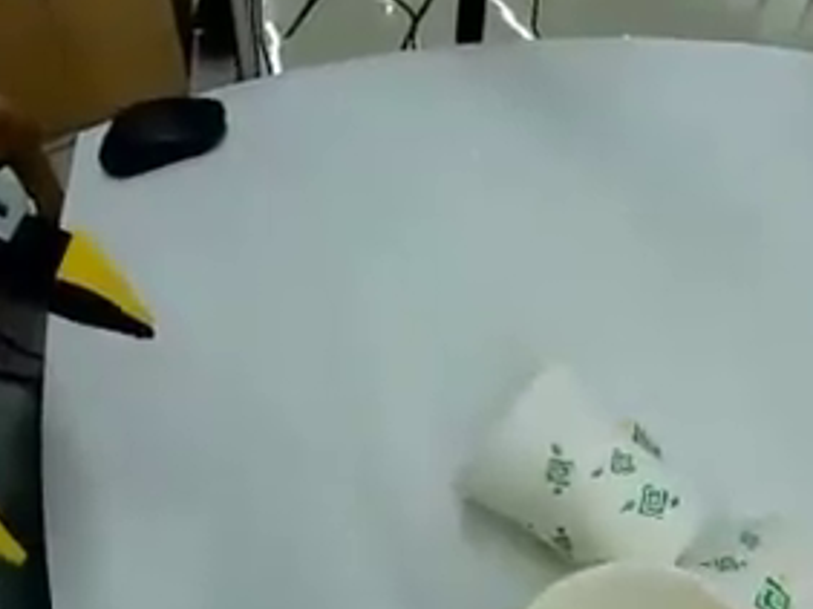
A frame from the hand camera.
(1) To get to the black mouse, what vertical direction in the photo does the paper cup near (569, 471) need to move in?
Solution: Up
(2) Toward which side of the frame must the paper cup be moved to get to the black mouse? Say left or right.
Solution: Left
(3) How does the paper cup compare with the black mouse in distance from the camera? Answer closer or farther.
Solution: Closer
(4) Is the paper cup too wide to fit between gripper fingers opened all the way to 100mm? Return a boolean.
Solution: False
